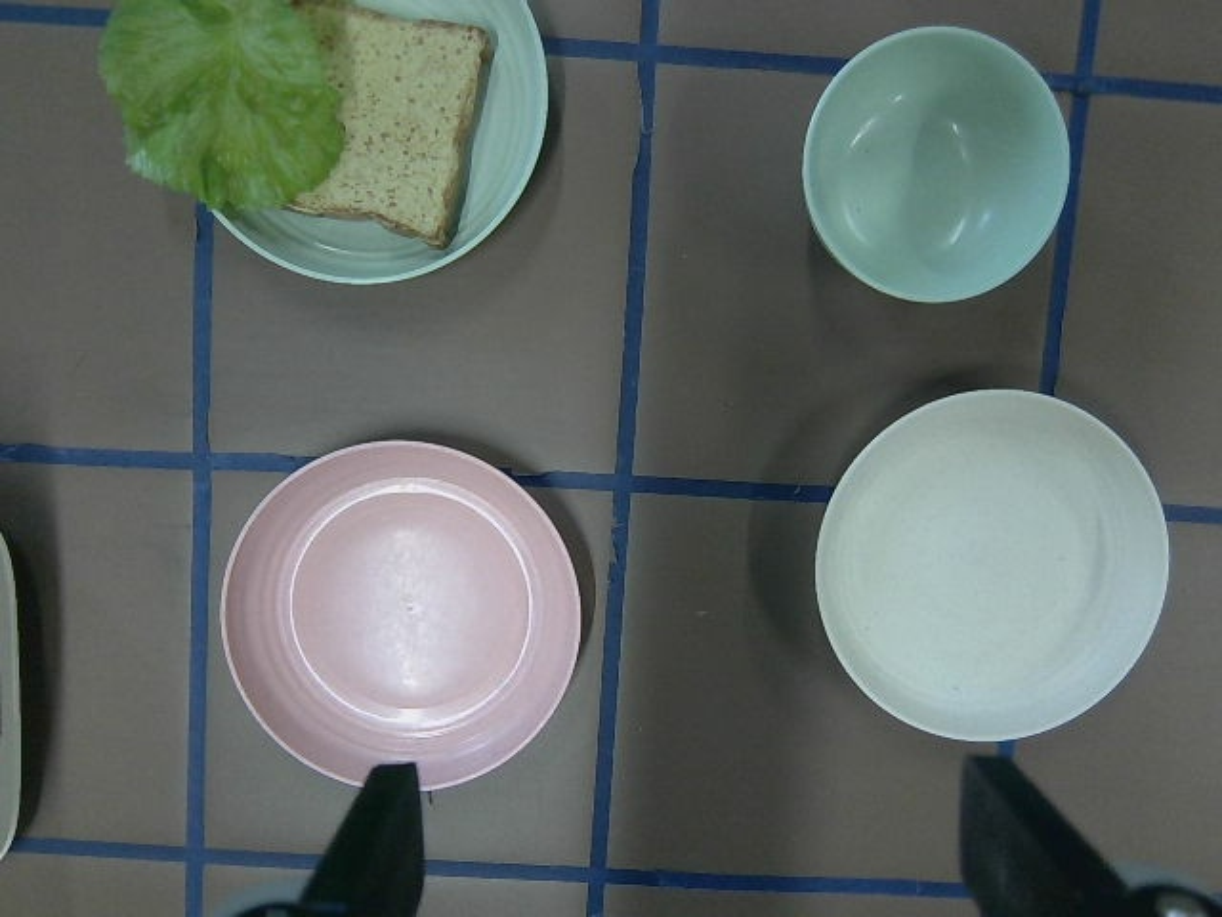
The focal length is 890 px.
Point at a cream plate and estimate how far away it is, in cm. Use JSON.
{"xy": [993, 564], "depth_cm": 51.8}
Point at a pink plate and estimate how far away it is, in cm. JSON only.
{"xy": [400, 610], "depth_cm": 52.1}
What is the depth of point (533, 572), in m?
0.517
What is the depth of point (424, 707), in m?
0.526
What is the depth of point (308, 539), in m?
0.513
